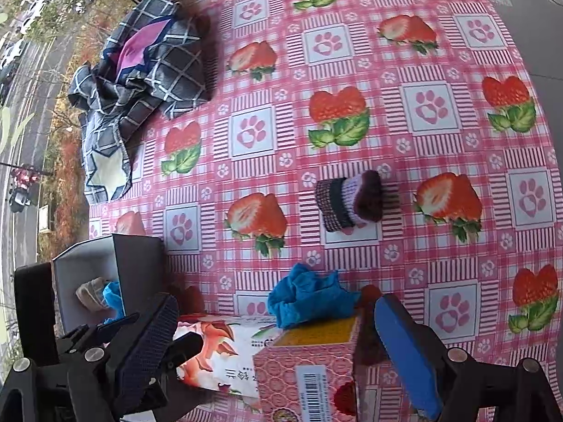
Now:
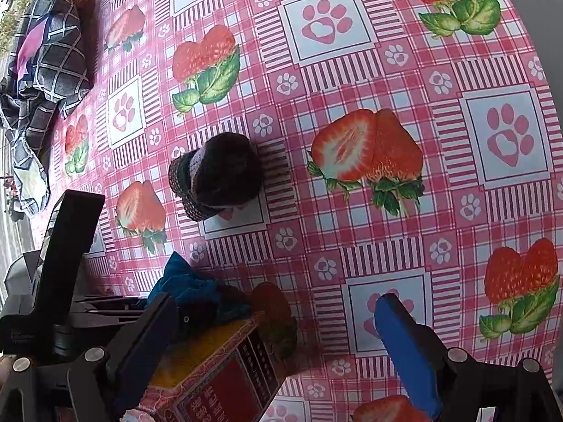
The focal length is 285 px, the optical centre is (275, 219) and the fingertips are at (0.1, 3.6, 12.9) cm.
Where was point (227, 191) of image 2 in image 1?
[374, 213]
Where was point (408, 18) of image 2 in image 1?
[480, 115]
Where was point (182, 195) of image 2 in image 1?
[328, 212]
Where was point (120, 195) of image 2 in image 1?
[235, 202]
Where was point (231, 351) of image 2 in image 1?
[350, 340]
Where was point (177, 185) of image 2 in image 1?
[327, 203]
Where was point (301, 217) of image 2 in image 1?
[405, 238]
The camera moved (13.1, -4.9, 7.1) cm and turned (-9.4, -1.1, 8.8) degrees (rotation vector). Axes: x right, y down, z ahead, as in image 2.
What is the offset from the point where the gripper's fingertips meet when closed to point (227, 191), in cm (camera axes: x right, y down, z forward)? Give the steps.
In image 1: (374, 213)
Lens distortion: small
Without the rotation = (374, 213) rotated by (9.4, 1.1, -8.8) degrees = (377, 150)
Disparity in x = 377 - 227 = 150 px
Pixels from centre = 377 - 275 = 102 px
Depth = (focal length * move right - pixels from centre * move ahead) / disparity = (285 * 13.1 - 102 * 7.1) / 150 = (3733.5 - 724.2) / 150 = 3009.3 / 150 = 20.1 cm
Right of the camera = (x - centre x) * depth / focal length = (227 - 275) * 20.1 / 285 = -3.4 cm
Down from the camera = (y - centre y) * depth / focal length = (191 - 219) * 20.1 / 285 = -2.0 cm
Offset = (right, down, depth) - fingertips = (-3.4, -2.0, 20.1) - (0.1, 3.6, 12.9) = (-3.5, -5.6, 7.2) cm
Between the fingers? no
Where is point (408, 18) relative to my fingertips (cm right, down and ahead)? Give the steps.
In image 1: (480, 115)
Lens distortion: too large to triangulate
Depth ~ 17.0 cm
Right of the camera ~ 10.7 cm
Down from the camera ~ -16.3 cm
Offset = (right, down, depth) - fingertips = (10.7, -16.3, 17.0) - (0.1, 3.6, 12.9) = (10.6, -19.9, 4.1) cm
Between the fingers? no
